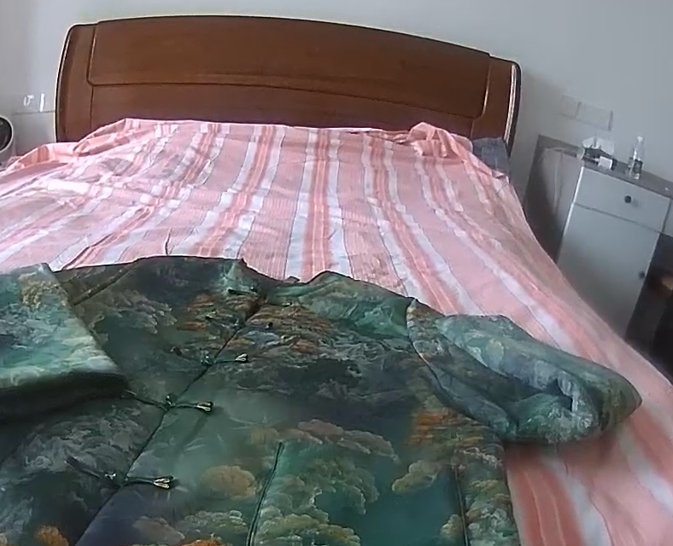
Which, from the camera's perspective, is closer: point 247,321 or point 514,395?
point 514,395

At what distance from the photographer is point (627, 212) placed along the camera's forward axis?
1771mm

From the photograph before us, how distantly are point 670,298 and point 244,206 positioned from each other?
1490 mm

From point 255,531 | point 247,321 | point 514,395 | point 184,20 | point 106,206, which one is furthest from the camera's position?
point 184,20

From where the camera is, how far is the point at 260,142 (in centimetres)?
177.6

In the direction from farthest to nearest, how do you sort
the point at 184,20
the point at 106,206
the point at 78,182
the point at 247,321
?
the point at 184,20 > the point at 78,182 > the point at 106,206 > the point at 247,321

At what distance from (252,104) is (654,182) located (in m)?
1.66

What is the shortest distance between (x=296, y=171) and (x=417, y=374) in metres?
1.22

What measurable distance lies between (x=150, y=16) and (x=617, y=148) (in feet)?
6.76

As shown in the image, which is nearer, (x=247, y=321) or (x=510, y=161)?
(x=247, y=321)

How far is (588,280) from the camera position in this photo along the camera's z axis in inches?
72.97

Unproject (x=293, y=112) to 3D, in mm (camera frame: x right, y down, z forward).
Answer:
(-163, -645, 2013)

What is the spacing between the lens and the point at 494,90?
6.587ft

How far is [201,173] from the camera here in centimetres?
154.4

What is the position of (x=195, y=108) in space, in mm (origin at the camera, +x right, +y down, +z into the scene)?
(-548, -685, 2001)

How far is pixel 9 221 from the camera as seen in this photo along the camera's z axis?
961 millimetres

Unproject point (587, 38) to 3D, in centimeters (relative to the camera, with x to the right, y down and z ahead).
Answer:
(108.4, -112.1, 201.0)

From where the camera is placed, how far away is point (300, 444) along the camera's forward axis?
37.8 centimetres

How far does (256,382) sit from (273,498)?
0.15m

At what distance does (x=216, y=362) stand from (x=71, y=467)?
0.661ft

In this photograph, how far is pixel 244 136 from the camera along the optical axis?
1793 millimetres

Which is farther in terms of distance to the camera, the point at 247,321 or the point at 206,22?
the point at 206,22

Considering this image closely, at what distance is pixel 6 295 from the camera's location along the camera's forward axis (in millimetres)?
515
